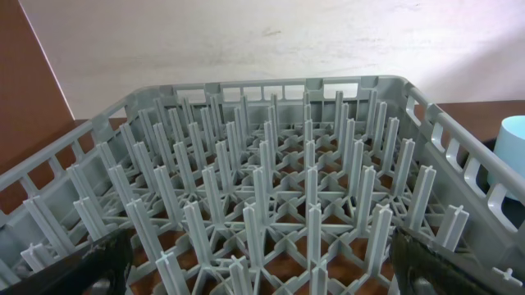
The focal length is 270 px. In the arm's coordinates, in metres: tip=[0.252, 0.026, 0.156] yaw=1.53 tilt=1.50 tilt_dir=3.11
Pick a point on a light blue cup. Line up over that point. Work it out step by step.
Light blue cup: at (509, 148)
Spot straight below the gripper: below the picture
Offset right in the picture ≈ 0.276 m
Offset up in the picture ≈ 0.199 m
Picture right, in the arm's axes = (cos(yaw), sin(yaw)) = (cos(1.53), sin(1.53)) = (0.041, 0.999)
Picture up, in the arm's axes = (-sin(yaw), cos(yaw)) = (-0.999, 0.041)
Move = offset right * picture right + offset up * picture up = 0.276 * (0.041, 0.999) + 0.199 * (-0.999, 0.041) = (-0.187, 0.284) m
Target = tip + move = (0.252, 0.026) + (-0.187, 0.284) = (0.065, 0.310) m
Distance to move = sqrt((-0.187)^2 + 0.284^2) = 0.340 m
Already lined up (within 0.02 m)? 0.340 >= 0.02, so no
